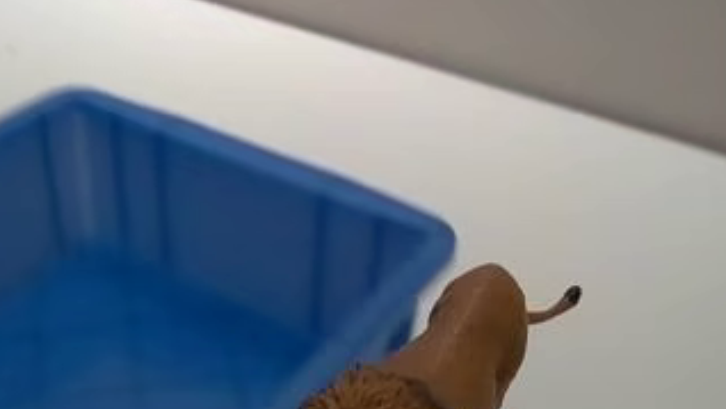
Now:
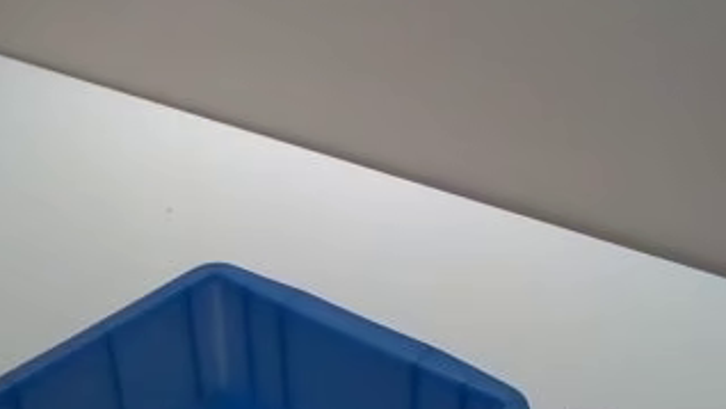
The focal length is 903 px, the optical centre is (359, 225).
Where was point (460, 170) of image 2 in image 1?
[341, 12]
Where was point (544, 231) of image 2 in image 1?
[434, 76]
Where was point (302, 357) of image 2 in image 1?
[185, 196]
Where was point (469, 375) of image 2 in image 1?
[385, 205]
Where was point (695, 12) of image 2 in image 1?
out of view
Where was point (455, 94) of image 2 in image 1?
out of view
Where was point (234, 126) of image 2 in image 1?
out of view
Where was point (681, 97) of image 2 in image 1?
out of view
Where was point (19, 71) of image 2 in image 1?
out of view
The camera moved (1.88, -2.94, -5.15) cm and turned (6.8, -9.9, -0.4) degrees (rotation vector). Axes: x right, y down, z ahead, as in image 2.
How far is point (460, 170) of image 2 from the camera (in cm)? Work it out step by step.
In image 1: (341, 12)
Lens distortion: small
With the camera's turn undone = (341, 12) rotated by (-6.8, 9.9, 0.4) degrees = (498, 121)
Shift in y = 121 - 170 = -49 px
Pixels from centre = 121 - 225 = -104 px
Depth = (focal length * move down - pixels from centre * move ahead) / shift = (903 * (-2.94) - (-104) * (-5.15)) / (-49) = (-2654.82 - 535.6) / (-49) = -3190.42 / (-49) = 65.1 cm
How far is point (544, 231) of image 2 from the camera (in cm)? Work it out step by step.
In image 1: (434, 76)
Lens distortion: small
With the camera's turn undone = (434, 76) rotated by (-6.8, 9.9, 0.4) degrees = (594, 183)
Shift in x = 594 - 544 = 50 px
Pixels from centre = 594 - 359 = 235 px
Depth = (focal length * move right - pixels from centre * move ahead) / shift = (903 * 1.88 - 235 * (-5.15)) / 50 = (1697.64 - (-1210.25)) / 50 = 2907.89 / 50 = 58.2 cm
